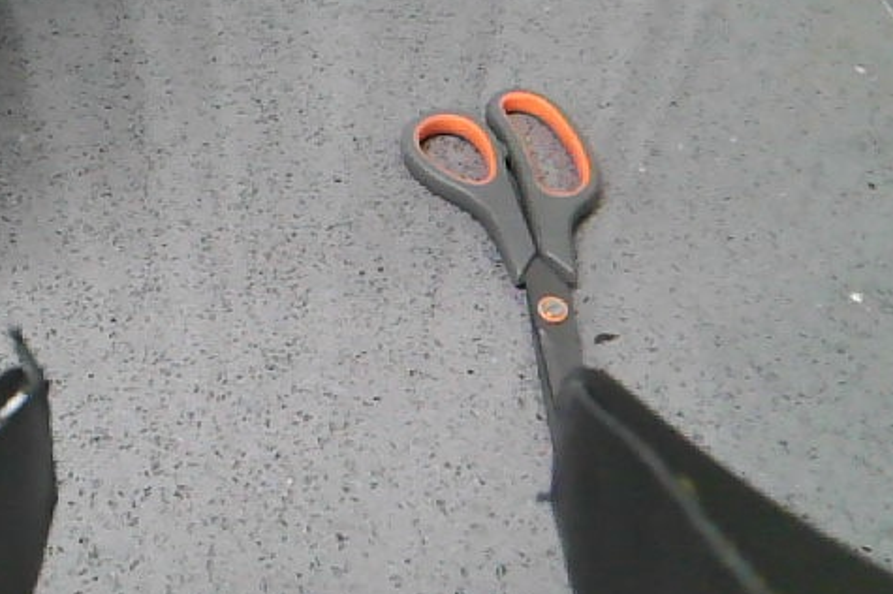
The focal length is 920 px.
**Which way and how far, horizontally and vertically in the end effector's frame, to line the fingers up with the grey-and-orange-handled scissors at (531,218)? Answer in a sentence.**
To line the gripper up with the grey-and-orange-handled scissors at (531,218) in its own frame, it should move 8.7 cm to the right and 6.9 cm down.

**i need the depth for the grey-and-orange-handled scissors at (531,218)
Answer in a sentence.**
The range from the camera to the grey-and-orange-handled scissors at (531,218) is 35.8 cm.

